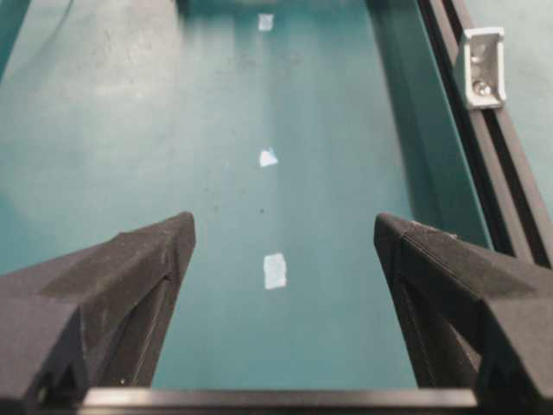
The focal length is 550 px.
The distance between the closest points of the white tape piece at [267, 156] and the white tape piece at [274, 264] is 56 millimetres.
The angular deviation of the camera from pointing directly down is 36 deg.
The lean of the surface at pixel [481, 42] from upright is 10 deg.
